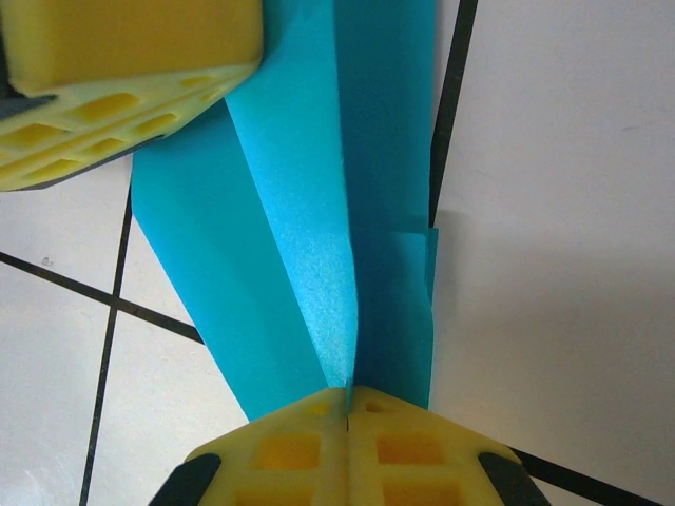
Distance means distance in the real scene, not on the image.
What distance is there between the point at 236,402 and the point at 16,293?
0.399 feet

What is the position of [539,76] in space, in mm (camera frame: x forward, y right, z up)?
(82, 40, 36)

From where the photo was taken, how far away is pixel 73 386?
0.150 m

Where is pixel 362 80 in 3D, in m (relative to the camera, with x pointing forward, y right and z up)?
(0.080, 0.005, 0.034)

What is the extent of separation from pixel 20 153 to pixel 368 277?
6.3cm

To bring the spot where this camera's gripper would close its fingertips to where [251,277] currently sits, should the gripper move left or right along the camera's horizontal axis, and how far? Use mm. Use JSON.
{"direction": "left", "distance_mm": 24}

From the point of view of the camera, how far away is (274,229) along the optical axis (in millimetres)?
84

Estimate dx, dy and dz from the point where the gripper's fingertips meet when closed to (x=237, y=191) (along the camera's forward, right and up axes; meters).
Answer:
(0.016, -0.028, 0.052)

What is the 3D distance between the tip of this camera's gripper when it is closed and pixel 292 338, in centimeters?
2.2

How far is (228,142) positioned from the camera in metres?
0.108

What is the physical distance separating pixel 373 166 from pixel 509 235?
3.1 centimetres

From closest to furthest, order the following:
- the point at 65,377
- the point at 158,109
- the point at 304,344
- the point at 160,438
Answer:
the point at 158,109, the point at 304,344, the point at 160,438, the point at 65,377

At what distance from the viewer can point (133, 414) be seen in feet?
0.439

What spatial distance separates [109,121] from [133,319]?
0.086 metres

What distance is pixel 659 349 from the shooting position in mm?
71

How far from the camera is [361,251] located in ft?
0.273

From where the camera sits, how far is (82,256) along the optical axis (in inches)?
5.89

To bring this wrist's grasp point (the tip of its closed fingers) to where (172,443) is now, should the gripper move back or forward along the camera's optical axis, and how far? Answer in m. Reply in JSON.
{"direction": "forward", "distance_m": 0.032}

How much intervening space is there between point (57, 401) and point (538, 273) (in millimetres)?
169

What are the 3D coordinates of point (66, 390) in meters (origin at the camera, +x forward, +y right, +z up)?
(0.151, -0.099, -0.049)

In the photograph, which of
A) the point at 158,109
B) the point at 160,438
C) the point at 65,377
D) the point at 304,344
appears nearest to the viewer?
the point at 158,109

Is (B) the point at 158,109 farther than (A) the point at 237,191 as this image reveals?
No

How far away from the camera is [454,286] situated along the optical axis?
88mm

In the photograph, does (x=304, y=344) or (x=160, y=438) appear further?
(x=160, y=438)

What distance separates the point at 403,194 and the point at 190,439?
95 mm

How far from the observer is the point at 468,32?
8.8cm
